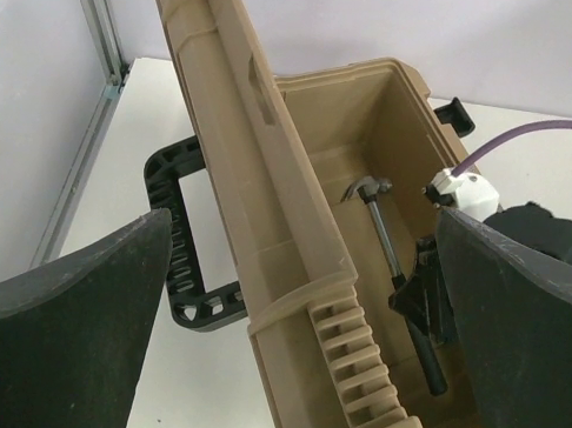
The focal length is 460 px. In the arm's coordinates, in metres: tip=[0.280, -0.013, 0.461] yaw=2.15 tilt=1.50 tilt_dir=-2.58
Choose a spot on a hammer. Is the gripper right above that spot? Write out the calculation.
Hammer: at (368, 187)
Where the gripper would land: (288, 284)
Gap right in the picture ~ 0.112 m
Gap up in the picture ~ 0.216 m
Picture right, in the arm's axes = (cos(yaw), sin(yaw)) = (cos(2.15), sin(2.15)) = (-0.547, 0.837)
Picture up, in the arm's axes = (-sin(yaw), cos(yaw)) = (-0.837, -0.547)
Move = gap right * picture right + gap up * picture up = 0.112 * (-0.547, 0.837) + 0.216 * (-0.837, -0.547) = (-0.242, -0.024) m
New position = tip + move = (0.280, -0.013) + (-0.242, -0.024) = (0.038, -0.037) m
Length of the move = sqrt((-0.242)**2 + (-0.024)**2) = 0.243 m
Lined up (within 0.02 m)? 0.243 >= 0.02, so no
